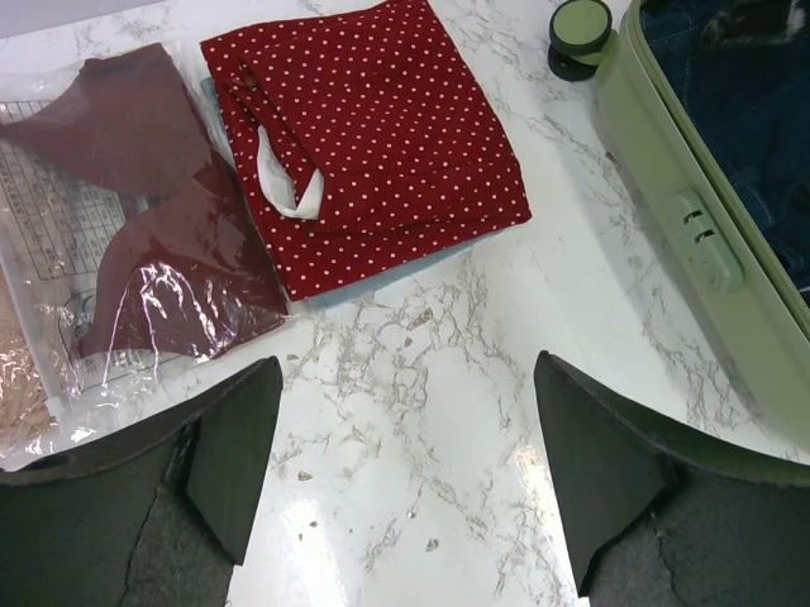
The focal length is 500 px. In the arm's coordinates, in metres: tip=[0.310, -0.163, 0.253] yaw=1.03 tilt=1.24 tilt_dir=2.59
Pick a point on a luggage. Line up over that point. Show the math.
Luggage: pixel (684, 228)
Spot straight below the gripper: (398, 443)
Gap right in the image ≈ 0.202 m
Gap up in the image ≈ 0.141 m
Image right, in the arm's axes = (cos(yaw), sin(yaw)) = (cos(1.03), sin(1.03)) = (0.515, 0.857)
Image up, in the arm's axes = (-sin(yaw), cos(yaw)) = (-0.857, 0.515)
Move = gap right × image right + gap up × image up = 0.202 × (0.515, 0.857) + 0.141 × (-0.857, 0.515) = (-0.017, 0.246) m
Target = tip + move = (0.310, -0.163) + (-0.017, 0.246) = (0.293, 0.083) m
Length of the move = √((-0.017)² + 0.246²) = 0.247 m
Lined up to begin with (within 0.02 m)? 0.247 ≥ 0.02, so no
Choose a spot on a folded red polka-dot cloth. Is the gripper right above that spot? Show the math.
Folded red polka-dot cloth: pixel (367, 139)
Spot straight below the gripper: (398, 443)
Gap right in the image ≈ -0.027 m
Gap up in the image ≈ 0.220 m
Image right, in the arm's axes = (cos(yaw), sin(yaw)) = (cos(1.03), sin(1.03)) = (0.515, 0.857)
Image up, in the arm's axes = (-sin(yaw), cos(yaw)) = (-0.857, 0.515)
Move = gap right × image right + gap up × image up = -0.027 × (0.515, 0.857) + 0.220 × (-0.857, 0.515) = (-0.202, 0.090) m
Target = tip + move = (0.310, -0.163) + (-0.202, 0.090) = (0.108, -0.073) m
Length of the move = √((-0.202)² + 0.090²) = 0.221 m
Lined up (within 0.02 m)? 0.221 ≥ 0.02, so no
